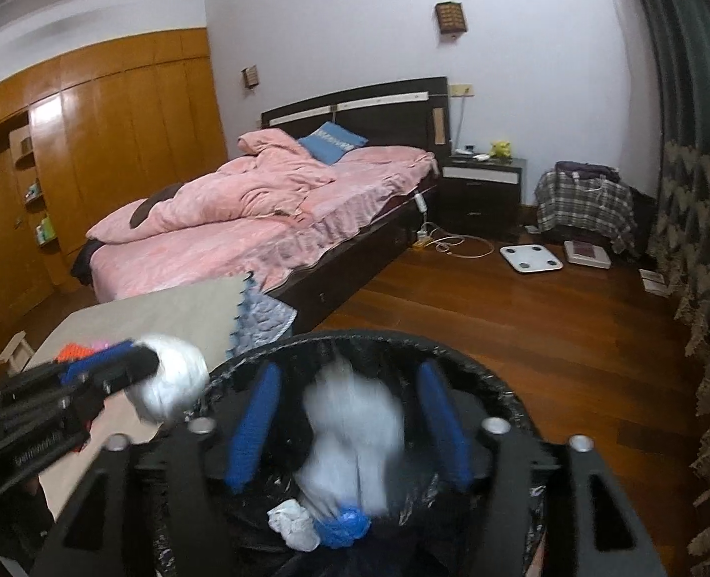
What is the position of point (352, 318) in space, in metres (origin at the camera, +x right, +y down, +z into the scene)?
(-0.010, 0.124, 1.249)

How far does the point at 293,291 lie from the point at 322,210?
35.3cm

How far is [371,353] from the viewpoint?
0.340 meters

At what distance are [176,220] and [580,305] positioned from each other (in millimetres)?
1825

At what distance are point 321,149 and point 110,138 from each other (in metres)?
2.324

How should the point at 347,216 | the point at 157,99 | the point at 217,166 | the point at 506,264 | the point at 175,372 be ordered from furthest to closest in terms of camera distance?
the point at 217,166 → the point at 157,99 → the point at 506,264 → the point at 347,216 → the point at 175,372

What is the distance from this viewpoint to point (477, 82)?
156.7 centimetres

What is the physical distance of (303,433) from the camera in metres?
0.346

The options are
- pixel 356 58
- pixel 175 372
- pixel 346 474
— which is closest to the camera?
pixel 175 372

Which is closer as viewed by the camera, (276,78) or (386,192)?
(386,192)

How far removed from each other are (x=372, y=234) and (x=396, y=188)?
34.9cm

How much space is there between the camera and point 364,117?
83.19 inches

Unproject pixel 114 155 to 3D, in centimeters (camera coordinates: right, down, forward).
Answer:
(-247.9, -139.2, 221.9)

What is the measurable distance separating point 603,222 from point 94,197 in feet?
13.777

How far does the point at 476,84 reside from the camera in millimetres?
1578

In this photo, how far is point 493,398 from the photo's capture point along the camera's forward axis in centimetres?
23.9

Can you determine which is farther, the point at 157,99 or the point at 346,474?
the point at 157,99

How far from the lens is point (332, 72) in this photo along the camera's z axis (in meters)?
2.105

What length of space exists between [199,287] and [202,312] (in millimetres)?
112

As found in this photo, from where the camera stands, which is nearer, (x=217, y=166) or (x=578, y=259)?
(x=578, y=259)

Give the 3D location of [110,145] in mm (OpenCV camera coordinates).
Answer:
(-2511, -1489, 2139)

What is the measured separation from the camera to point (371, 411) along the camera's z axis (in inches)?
12.69

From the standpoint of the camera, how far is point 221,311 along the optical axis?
18.80 inches
